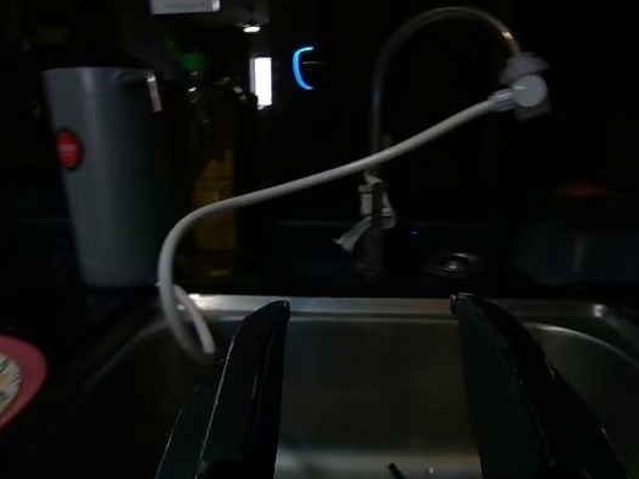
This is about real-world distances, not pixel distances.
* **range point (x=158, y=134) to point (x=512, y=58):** 15.2 inches
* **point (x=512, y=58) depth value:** 19.0 inches
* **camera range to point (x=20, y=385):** 14.0 inches
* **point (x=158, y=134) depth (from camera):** 22.4 inches
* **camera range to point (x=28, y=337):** 18.6 inches
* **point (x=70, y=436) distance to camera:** 16.4 inches
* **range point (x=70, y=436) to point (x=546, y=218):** 21.3 inches
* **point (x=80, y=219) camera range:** 22.5 inches
